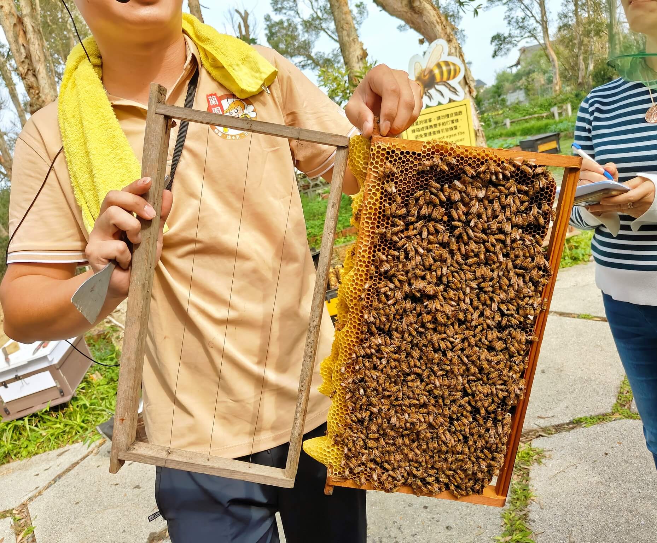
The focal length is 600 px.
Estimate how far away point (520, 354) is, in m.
0.804
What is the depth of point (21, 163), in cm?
83.7
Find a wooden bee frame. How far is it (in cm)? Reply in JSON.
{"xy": [146, 284], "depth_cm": 76.2}
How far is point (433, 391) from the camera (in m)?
0.810
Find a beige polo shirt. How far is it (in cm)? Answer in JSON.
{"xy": [208, 261], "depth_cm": 86.7}
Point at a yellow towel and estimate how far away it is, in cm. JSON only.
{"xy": [103, 127], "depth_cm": 83.1}
